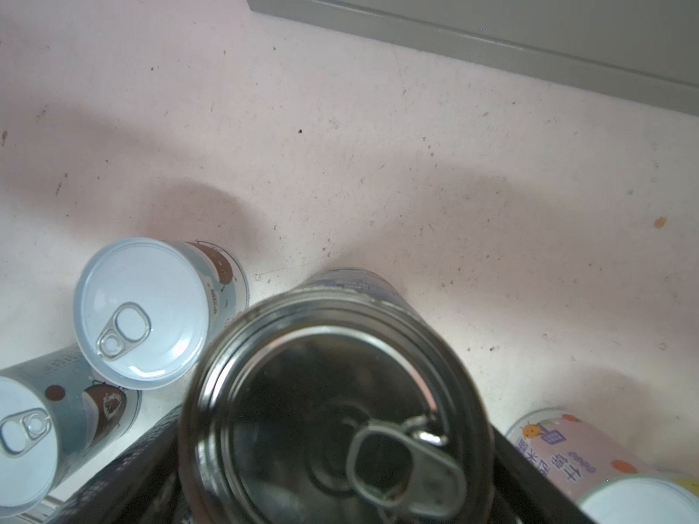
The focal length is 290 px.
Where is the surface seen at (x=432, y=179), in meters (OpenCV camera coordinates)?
(0.056, -0.053, 0.206)

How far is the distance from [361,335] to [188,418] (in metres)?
0.053

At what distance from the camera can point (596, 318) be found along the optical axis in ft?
0.689

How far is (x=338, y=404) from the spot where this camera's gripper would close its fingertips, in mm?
18

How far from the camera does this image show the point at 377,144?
0.205 metres

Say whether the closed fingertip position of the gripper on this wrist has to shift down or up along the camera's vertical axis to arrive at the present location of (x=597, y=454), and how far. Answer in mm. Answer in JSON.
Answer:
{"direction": "down", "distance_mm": 46}

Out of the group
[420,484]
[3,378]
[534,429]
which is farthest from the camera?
[534,429]

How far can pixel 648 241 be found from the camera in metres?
0.209

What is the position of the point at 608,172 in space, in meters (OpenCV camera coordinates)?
(0.170, -0.056, 0.207)

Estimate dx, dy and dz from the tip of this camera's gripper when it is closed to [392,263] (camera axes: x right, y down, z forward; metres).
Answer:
(0.037, -0.049, 0.114)

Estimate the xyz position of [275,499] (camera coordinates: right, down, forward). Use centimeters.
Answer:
(-2.1, 6.2, 8.0)

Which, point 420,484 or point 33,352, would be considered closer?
point 420,484

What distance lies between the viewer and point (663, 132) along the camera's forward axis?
0.207 metres

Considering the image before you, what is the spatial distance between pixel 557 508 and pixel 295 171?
0.642ft

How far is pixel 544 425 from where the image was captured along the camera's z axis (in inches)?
7.80

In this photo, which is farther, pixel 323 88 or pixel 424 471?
pixel 323 88

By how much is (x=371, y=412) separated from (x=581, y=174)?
215 mm

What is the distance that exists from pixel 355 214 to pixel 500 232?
9.9cm

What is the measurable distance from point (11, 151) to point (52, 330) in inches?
5.18

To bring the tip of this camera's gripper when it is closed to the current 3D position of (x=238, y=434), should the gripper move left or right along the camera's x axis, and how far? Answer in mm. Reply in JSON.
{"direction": "left", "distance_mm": 24}

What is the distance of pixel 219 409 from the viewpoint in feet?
0.271

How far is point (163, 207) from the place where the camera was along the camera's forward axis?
20.5 centimetres

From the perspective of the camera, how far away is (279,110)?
20.4cm

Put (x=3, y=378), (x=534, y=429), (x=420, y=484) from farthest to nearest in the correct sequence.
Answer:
(x=534, y=429) → (x=3, y=378) → (x=420, y=484)

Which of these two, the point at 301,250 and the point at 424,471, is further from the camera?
the point at 301,250

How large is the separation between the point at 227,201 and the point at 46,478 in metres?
0.180

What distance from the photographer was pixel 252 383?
8.3cm
